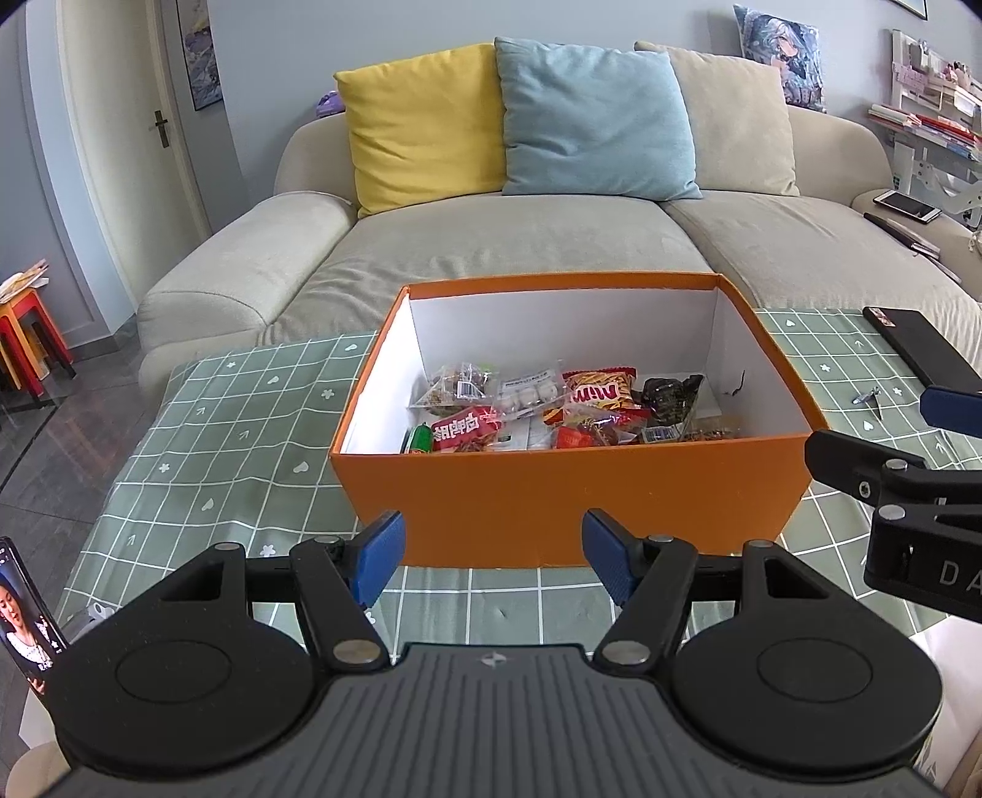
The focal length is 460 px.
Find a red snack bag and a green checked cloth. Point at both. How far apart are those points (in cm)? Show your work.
Red snack bag: at (455, 433), depth ≈ 38.9 cm
Green checked cloth: at (233, 455), depth ≈ 40.8 cm
Gap in the image plane ≈ 23.1 cm
Depth gap = 40.8 - 38.9 = 1.9 cm
Distance = sqrt(gap in the image plane^2 + depth gap^2) = sqrt(23.1^2 + 1.9^2) = 23.2 cm
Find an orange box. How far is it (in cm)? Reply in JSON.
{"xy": [472, 508], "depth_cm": 25.3}
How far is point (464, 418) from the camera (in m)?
0.39
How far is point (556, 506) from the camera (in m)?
0.25
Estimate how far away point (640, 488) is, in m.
0.23
